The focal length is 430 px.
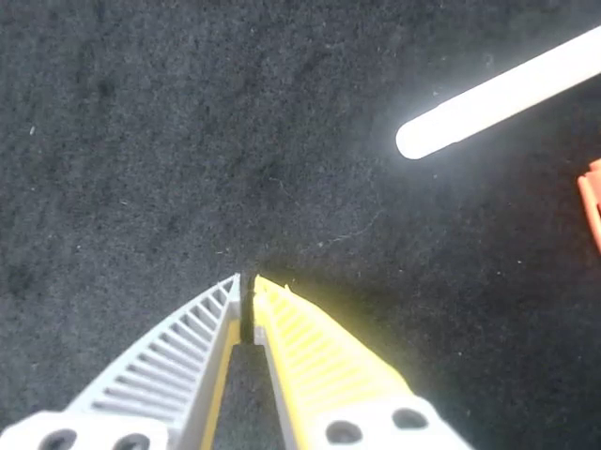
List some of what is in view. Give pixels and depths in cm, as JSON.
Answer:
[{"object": "white pen", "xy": [499, 98], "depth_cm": 13.9}]

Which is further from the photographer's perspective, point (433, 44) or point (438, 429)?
point (433, 44)

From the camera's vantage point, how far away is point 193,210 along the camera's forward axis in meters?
0.151

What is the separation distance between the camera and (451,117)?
14.0cm

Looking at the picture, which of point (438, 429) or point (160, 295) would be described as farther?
point (160, 295)

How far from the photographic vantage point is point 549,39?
0.459 feet

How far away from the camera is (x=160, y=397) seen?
0.272 feet

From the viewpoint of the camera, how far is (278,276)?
0.147 metres

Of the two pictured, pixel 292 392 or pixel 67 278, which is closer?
pixel 292 392

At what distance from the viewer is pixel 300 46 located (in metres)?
0.149

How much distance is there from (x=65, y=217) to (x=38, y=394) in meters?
0.065

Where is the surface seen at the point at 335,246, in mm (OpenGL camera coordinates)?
(16, -9, -145)

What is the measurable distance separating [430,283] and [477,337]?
0.073 feet

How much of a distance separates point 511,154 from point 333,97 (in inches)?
2.40

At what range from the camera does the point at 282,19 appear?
0.492ft

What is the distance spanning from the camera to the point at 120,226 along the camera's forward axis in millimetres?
153

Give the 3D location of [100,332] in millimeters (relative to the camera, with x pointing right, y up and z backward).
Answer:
(-67, -40, -153)

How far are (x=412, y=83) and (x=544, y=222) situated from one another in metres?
0.062
